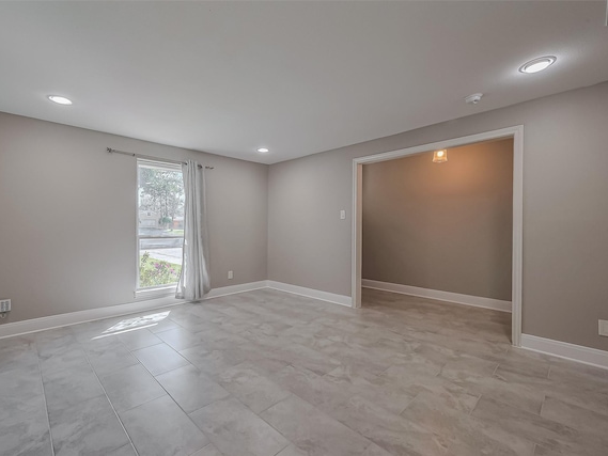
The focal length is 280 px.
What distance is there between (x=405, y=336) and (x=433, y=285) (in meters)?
2.14

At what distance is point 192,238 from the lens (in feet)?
14.7

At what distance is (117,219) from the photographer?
12.5 ft

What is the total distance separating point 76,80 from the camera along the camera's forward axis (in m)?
2.37

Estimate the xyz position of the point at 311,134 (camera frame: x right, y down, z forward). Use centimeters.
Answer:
(10, -132, 388)

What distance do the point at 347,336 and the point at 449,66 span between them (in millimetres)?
2770

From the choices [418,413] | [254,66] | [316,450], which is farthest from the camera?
[254,66]

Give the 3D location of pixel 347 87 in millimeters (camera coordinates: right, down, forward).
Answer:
(400, -1299, 2562)

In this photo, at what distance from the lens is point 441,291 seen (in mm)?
4885

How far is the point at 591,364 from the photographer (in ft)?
8.46

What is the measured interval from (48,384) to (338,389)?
89.8 inches

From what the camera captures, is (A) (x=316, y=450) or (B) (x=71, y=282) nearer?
(A) (x=316, y=450)

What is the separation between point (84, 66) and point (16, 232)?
2.26m

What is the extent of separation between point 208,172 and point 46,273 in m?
2.65

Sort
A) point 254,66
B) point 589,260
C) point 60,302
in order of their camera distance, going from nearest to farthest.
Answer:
point 254,66, point 589,260, point 60,302

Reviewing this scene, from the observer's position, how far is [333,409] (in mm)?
1892

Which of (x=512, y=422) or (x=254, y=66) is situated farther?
(x=254, y=66)

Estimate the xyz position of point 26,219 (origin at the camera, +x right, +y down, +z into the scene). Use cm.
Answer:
(-328, -10, 315)

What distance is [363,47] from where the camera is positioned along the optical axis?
1.99 metres

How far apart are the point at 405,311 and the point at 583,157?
267cm

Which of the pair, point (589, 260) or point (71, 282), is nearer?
point (589, 260)

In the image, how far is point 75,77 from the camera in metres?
2.32

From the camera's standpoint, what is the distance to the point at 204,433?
1652mm
